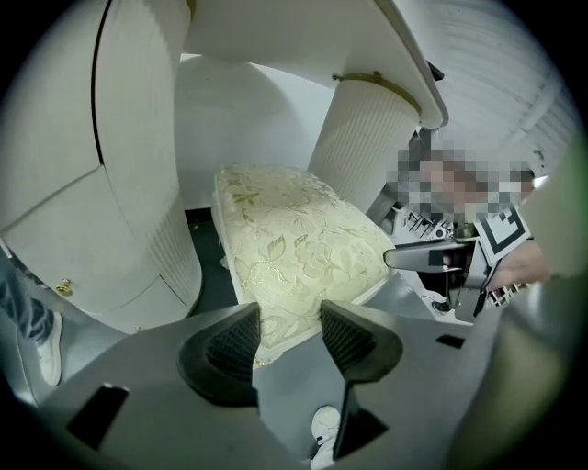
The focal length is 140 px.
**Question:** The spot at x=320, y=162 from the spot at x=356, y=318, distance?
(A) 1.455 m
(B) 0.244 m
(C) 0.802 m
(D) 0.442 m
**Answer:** D

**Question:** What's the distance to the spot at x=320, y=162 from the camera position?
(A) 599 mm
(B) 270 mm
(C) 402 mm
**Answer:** C

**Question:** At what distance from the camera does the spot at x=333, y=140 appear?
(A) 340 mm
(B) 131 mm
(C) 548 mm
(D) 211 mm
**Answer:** A

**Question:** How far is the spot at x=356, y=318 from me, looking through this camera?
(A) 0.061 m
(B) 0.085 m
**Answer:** A

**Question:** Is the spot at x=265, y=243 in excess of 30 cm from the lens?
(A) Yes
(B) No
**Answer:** B

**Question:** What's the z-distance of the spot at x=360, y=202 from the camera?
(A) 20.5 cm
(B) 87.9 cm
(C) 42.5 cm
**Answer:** C

